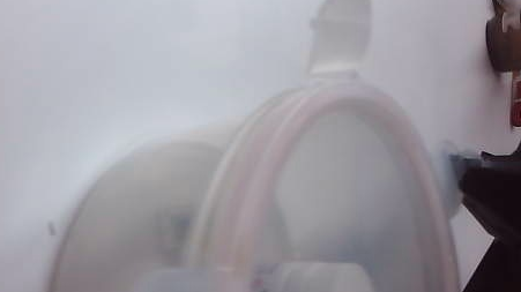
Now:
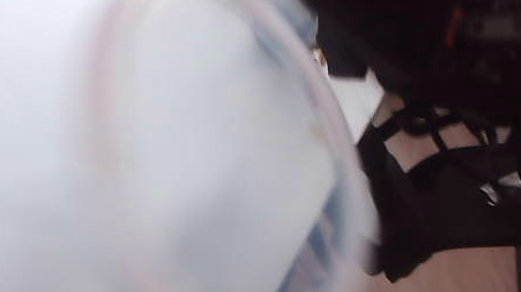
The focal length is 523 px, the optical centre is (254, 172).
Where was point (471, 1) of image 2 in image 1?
moved
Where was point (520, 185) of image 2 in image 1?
moved
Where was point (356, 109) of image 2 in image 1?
out of view
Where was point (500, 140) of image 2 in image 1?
moved
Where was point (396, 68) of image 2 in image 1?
moved
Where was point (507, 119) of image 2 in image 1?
moved
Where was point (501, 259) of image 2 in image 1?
out of view
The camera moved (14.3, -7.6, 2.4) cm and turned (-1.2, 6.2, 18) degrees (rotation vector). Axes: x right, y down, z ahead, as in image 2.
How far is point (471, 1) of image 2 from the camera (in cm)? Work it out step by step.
In image 1: it moved, so can't triangulate
Depth ≈ 26.4 cm
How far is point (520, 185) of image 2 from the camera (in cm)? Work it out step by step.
In image 1: it moved, so can't triangulate
Depth ≈ 33.6 cm
